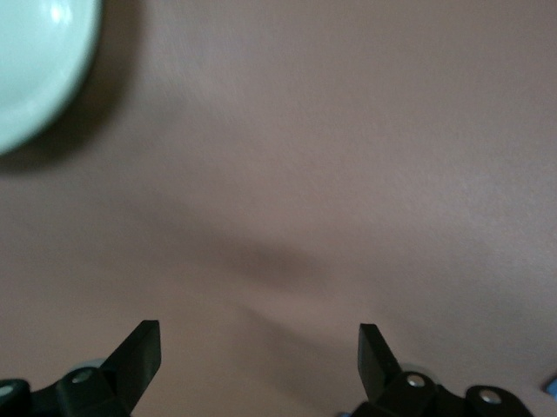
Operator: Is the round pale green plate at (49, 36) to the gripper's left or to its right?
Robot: left
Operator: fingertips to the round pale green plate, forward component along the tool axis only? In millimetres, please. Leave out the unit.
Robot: 48
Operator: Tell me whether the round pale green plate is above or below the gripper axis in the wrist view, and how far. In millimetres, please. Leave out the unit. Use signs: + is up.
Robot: 163
